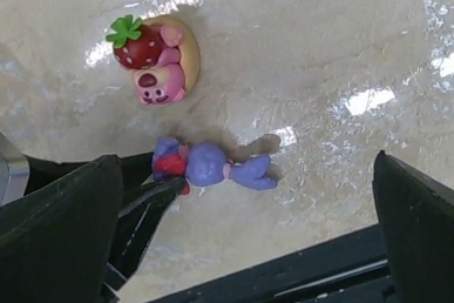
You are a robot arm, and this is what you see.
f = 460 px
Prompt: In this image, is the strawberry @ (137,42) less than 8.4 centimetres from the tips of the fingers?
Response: No.

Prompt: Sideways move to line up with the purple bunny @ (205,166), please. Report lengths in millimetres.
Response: Left by 30 millimetres.

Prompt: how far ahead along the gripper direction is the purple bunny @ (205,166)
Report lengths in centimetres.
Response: 10.0 centimetres.

